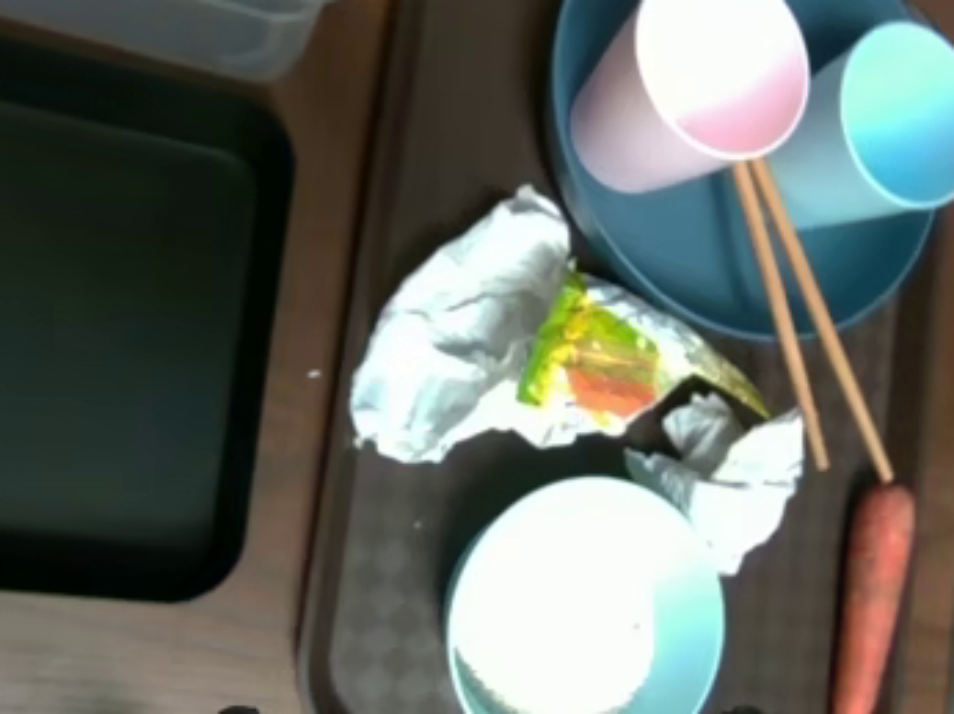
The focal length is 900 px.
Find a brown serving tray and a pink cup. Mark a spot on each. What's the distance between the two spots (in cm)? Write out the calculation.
Brown serving tray: at (467, 75), depth: about 39.2 cm
Pink cup: at (693, 92), depth: about 36.4 cm
Difference across the image: about 9.4 cm
Depth difference = 39.2 - 36.4 = 2.8 cm
Distance = sqrt(difference across the image^2 + depth difference^2) = sqrt(9.4^2 + 2.8^2) = 9.8 cm
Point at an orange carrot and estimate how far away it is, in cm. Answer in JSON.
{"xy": [878, 552], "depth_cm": 42.9}
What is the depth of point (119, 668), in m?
0.339
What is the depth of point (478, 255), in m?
0.372
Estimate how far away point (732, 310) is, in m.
0.422
